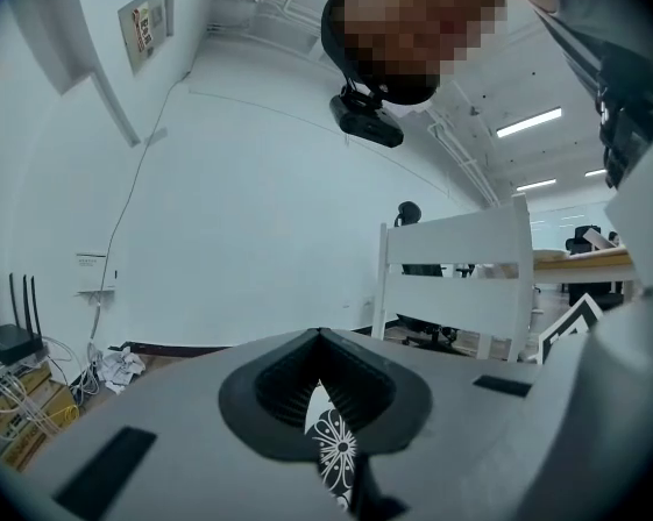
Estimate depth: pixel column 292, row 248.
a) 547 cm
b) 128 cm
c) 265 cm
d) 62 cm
b)

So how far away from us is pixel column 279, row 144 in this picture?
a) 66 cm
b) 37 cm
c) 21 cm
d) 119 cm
d)

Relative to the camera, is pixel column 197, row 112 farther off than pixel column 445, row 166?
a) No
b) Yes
a)

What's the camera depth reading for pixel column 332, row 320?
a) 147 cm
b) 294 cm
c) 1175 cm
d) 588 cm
a)

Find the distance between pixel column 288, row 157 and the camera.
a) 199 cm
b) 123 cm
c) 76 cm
b)

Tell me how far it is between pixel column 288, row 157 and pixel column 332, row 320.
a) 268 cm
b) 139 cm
b)

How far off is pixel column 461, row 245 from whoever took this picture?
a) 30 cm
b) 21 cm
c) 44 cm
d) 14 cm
a)

